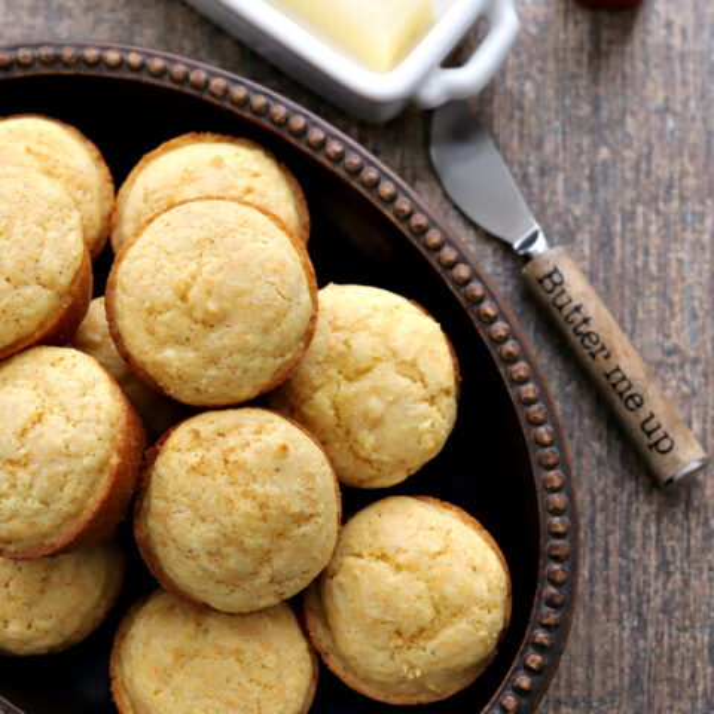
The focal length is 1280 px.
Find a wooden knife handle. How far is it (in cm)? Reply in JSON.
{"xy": [616, 368], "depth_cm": 46.1}
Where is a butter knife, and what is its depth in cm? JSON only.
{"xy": [564, 295], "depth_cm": 46.3}
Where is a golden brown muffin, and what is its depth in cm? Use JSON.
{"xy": [211, 302], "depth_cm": 37.5}
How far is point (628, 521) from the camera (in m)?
0.47
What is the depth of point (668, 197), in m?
0.49
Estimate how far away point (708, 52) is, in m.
0.49
